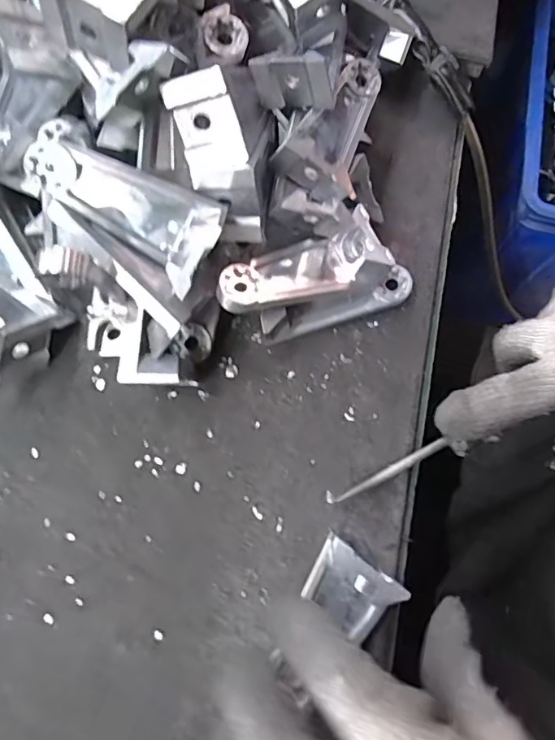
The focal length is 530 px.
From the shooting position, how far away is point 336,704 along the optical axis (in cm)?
21.9

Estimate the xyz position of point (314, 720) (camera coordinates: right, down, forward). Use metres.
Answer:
(0.016, 0.128, 0.224)

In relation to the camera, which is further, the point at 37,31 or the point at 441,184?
the point at 441,184

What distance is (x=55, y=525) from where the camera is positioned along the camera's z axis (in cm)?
31.3

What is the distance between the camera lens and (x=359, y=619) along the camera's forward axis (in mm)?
293

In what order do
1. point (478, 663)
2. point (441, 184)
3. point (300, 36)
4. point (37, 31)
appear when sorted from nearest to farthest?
point (37, 31), point (478, 663), point (300, 36), point (441, 184)

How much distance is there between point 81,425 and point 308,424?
0.429 feet

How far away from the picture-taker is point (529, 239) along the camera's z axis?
58.0 cm

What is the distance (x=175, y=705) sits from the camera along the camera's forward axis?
29.9 cm

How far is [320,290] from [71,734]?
251 millimetres

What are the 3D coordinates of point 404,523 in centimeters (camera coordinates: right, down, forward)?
(7.2, 8.2, 30.8)

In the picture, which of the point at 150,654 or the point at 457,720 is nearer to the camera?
the point at 457,720

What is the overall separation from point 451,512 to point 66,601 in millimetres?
261

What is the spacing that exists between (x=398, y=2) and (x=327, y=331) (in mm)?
242

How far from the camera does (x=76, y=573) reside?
30.9 centimetres

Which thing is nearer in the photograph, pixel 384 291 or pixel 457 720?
pixel 457 720

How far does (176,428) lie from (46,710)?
0.143 metres

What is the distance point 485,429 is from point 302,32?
0.816 ft

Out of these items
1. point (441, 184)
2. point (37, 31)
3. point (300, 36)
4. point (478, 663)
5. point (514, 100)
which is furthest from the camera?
point (514, 100)

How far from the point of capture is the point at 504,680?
357mm

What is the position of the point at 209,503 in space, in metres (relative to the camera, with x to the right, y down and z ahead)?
(-0.036, 0.070, 0.312)

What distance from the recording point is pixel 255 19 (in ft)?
0.997

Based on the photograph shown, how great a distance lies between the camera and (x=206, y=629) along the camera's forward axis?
0.302 metres
